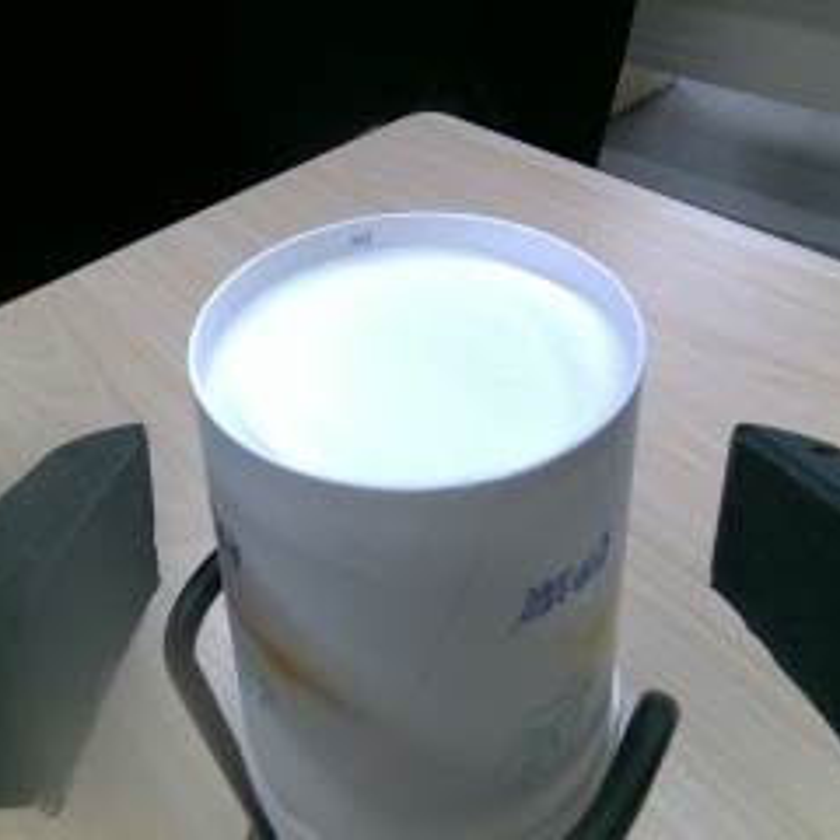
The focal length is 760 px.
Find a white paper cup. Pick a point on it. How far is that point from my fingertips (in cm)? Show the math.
Where the fingertips would meet: pixel (426, 463), depth ≈ 11.2 cm
White paper cup: pixel (414, 355), depth ≈ 10.0 cm
Ahead = object depth - fingertip depth = 10.0 - 11.2 = -1.2 cm
Right of the fingertips ≈ -0.2 cm
Down from the fingertips ≈ -1.5 cm
Distance = √(ahead² + right² + down²) = √((-1.2)² + (-0.2)² + (-1.5)²) = 1.9 cm
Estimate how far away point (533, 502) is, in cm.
8.2
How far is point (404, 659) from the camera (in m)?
0.091
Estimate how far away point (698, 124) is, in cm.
199.3
